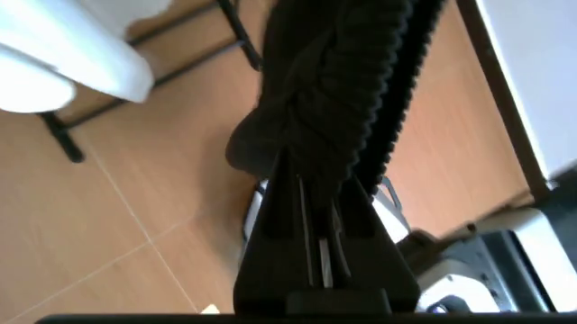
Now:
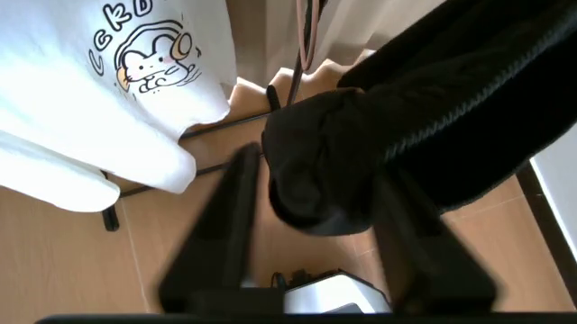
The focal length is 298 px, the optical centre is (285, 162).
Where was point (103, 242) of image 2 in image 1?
[72, 175]
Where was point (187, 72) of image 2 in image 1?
out of view
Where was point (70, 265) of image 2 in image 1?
[46, 204]
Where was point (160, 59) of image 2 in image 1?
out of view
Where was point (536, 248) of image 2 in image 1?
[487, 103]
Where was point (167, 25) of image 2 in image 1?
out of view
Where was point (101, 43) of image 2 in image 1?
out of view
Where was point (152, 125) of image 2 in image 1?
[82, 8]
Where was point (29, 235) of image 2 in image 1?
out of view
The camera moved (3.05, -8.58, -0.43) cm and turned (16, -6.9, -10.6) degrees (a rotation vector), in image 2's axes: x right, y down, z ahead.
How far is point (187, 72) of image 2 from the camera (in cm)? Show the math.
In image 1: out of view, so can't triangulate
Estimated depth ≈ 60.6 cm
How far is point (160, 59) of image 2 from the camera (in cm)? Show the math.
In image 1: out of view, so can't triangulate
Estimated depth ≈ 52.6 cm
